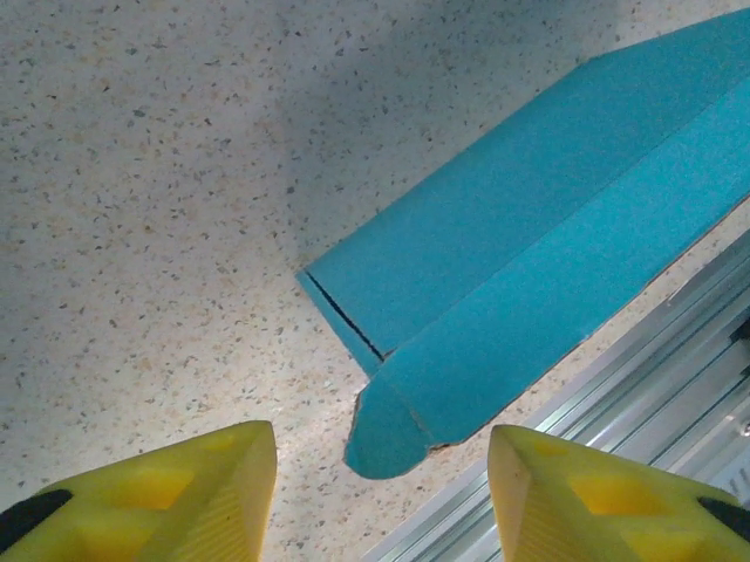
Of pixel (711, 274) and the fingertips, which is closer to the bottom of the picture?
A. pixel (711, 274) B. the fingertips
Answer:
B. the fingertips
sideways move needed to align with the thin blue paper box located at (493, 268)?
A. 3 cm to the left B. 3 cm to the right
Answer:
B. 3 cm to the right
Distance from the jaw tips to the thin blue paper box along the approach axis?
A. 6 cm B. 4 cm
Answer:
B. 4 cm
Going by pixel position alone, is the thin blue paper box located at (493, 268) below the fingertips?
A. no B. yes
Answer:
A. no
